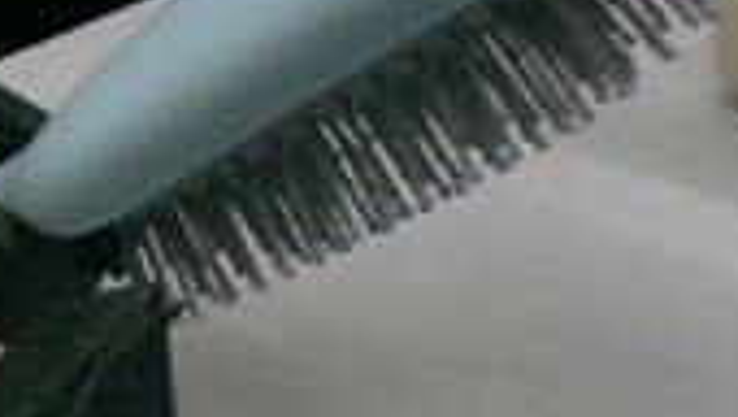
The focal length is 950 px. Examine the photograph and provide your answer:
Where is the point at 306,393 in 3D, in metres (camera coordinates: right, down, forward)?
(-0.015, 0.046, 0.232)

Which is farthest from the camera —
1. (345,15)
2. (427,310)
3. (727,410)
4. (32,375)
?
(427,310)

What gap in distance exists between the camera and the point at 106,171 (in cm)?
13.4

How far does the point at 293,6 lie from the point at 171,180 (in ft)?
0.099

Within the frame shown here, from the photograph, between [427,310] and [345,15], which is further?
[427,310]

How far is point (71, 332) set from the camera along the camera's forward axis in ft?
0.288

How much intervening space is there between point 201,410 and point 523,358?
8.1cm

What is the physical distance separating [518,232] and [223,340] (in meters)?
0.089

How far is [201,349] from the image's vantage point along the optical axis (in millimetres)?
258

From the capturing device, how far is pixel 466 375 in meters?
0.225

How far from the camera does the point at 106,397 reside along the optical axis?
80mm

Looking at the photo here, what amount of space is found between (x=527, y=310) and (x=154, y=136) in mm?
135

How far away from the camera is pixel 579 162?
0.982 feet

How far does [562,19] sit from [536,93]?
0.033ft

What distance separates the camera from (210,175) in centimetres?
14.1

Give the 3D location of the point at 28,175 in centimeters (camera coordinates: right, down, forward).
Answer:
(-5.0, -0.4, 14.3)

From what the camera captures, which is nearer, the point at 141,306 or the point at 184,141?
the point at 141,306

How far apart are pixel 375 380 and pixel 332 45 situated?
123mm

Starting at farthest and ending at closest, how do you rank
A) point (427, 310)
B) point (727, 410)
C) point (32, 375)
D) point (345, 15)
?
point (427, 310), point (727, 410), point (345, 15), point (32, 375)

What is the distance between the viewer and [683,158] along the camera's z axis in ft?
0.943

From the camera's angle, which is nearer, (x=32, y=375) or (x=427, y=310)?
(x=32, y=375)

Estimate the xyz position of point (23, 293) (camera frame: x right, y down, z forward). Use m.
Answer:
(-0.057, 0.015, 0.162)

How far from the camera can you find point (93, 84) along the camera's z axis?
14.0 centimetres
